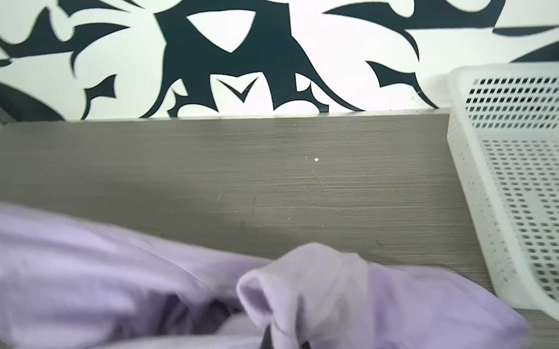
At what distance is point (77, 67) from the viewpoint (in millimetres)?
583

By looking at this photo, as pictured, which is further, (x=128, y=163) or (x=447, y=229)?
(x=128, y=163)

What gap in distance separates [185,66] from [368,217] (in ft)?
1.430

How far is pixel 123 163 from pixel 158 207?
5.60 inches

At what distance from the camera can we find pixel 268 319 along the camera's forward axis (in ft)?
0.308

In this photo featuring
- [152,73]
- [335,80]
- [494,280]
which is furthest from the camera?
[152,73]

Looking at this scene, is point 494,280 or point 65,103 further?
point 65,103

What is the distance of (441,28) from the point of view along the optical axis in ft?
1.433

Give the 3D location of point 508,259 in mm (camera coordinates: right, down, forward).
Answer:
(241, 83, 252)

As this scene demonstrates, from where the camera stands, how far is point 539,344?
262 mm

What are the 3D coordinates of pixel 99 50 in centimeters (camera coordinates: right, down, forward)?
(-33.7, -21.5, 55.1)

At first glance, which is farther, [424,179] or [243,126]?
[243,126]

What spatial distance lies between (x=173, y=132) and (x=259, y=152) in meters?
0.197

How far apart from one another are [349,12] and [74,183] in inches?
22.30

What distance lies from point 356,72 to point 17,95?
29.05 inches

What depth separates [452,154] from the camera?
1.425ft

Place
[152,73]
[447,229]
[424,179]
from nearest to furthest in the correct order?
1. [447,229]
2. [424,179]
3. [152,73]

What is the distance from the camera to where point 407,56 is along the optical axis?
0.476 meters

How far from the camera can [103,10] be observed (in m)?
0.497

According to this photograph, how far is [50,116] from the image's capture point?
685 millimetres

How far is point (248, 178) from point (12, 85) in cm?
56.9

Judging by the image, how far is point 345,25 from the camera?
45.7 cm

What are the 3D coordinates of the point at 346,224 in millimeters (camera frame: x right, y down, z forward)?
(102, 73, 390)
